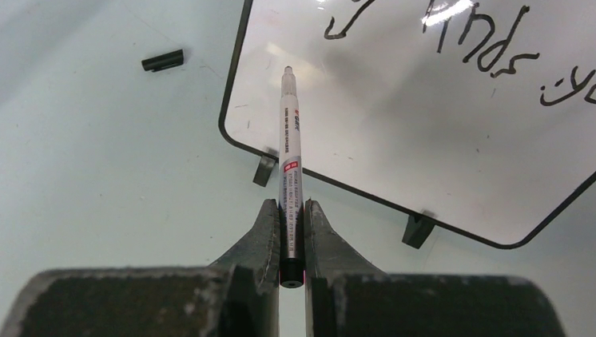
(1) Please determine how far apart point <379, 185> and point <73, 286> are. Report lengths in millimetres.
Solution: 292 millimetres
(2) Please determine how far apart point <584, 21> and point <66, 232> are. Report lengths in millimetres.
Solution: 422 millimetres
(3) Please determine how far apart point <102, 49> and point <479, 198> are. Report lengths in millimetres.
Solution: 388 millimetres
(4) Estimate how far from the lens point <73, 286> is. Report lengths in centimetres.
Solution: 3.4 centimetres
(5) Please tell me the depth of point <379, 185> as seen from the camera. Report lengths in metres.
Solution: 0.309 metres
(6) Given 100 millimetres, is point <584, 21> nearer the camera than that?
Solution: No
